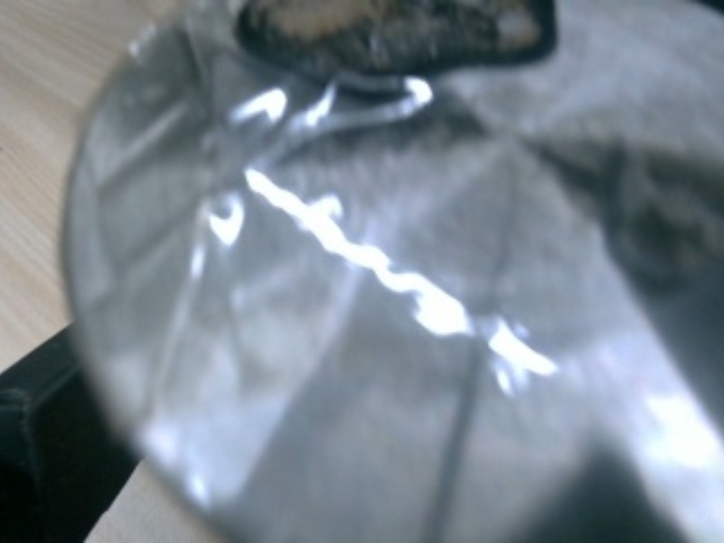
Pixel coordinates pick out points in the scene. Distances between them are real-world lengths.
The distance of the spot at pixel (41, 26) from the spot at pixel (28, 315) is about 0.160 m.
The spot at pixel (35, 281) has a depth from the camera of 0.171 m.
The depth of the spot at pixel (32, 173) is 0.194 m.
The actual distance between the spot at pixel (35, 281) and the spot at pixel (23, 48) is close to 0.130 m.
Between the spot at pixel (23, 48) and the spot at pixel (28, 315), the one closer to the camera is the spot at pixel (28, 315).
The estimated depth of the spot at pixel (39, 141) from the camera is 0.202 m.
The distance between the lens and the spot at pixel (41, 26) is 0.239 m.
